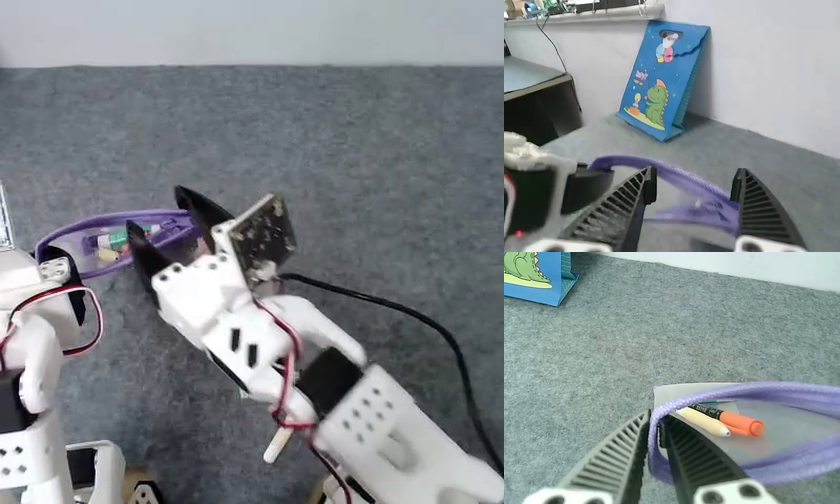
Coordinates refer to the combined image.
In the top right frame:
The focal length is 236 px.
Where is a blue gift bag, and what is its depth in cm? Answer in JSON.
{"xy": [662, 79], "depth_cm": 56.4}
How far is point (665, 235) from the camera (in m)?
0.329
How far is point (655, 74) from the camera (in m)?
0.584
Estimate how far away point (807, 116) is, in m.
0.434
